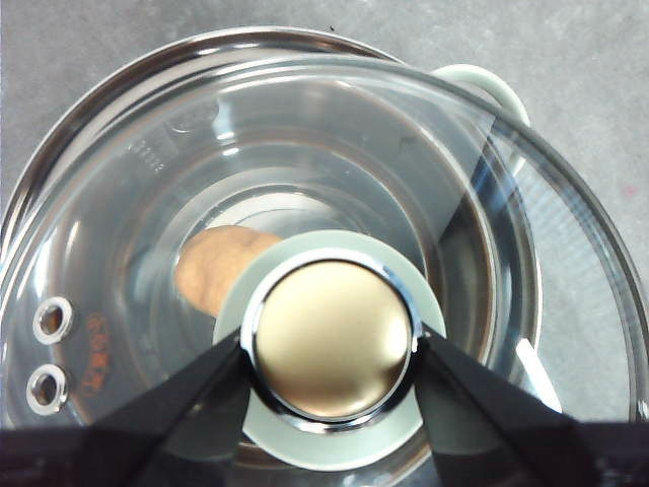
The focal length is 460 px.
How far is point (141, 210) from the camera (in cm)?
22.5
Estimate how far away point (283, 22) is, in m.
0.370
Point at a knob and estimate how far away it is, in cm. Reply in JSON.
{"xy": [334, 350], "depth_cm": 10.9}
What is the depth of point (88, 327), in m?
0.206
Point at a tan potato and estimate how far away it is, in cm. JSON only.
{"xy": [215, 266], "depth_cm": 20.9}
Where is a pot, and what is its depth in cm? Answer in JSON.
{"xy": [123, 113], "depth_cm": 20.2}
